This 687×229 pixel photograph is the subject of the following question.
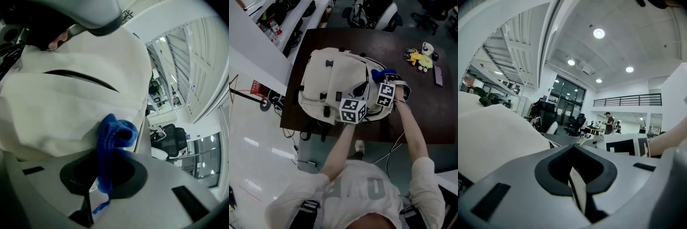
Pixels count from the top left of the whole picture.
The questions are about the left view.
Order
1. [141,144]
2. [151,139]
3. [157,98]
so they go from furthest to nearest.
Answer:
[157,98] > [151,139] > [141,144]

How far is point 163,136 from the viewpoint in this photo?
0.855 m

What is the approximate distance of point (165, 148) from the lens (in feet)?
2.777

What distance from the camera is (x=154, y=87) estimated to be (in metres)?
1.158

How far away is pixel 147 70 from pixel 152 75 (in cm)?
120.4

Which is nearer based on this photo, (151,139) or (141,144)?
(141,144)

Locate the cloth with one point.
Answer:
(115, 134)

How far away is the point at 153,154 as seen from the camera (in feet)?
2.061

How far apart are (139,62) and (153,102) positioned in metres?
1.646

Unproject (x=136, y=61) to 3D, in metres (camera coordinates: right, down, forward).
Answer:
(0.050, -0.113, 0.123)

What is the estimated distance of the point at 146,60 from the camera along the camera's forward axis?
0.417ft

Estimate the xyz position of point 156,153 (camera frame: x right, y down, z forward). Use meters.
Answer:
(0.462, 0.416, 0.611)

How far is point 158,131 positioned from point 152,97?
0.887 metres

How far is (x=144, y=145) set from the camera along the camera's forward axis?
36.8 centimetres

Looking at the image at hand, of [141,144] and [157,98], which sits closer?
[141,144]

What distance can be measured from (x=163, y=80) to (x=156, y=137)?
1136mm

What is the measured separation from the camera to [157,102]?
1.555 meters

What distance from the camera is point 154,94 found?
135.6cm
